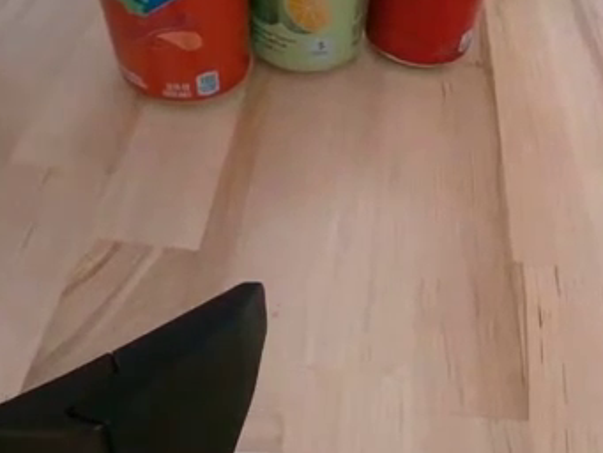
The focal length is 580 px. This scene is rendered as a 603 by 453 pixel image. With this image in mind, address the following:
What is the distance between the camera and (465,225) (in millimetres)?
265

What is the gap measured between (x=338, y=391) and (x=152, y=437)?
15.6 cm

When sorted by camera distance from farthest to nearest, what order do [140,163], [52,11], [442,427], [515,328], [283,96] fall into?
[52,11] > [283,96] > [140,163] > [515,328] > [442,427]

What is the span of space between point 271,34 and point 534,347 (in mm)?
201

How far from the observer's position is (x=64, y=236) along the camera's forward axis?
0.257 meters

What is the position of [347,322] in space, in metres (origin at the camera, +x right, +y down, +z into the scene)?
(0.020, 0.039, 0.236)

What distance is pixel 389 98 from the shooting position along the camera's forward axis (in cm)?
31.4

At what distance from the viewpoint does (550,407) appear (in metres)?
0.216

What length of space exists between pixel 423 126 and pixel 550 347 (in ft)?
0.438

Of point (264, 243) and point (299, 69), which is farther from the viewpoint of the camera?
point (299, 69)

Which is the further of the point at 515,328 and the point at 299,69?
the point at 299,69

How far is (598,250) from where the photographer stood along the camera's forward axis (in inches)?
10.22

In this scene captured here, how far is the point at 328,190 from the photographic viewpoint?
10.85 inches

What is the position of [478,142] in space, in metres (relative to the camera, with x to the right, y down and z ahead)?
(0.095, -0.045, 0.297)

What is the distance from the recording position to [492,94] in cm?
31.9

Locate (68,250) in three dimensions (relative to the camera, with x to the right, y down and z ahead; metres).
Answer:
(-0.093, 0.009, 0.253)

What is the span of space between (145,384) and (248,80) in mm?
263

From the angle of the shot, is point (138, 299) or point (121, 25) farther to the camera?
point (121, 25)

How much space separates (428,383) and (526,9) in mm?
279

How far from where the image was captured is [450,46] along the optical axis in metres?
0.315

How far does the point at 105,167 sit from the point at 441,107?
17.3 centimetres

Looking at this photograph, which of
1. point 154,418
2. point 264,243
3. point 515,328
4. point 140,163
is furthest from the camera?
point 140,163

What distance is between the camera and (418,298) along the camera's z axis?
0.243m
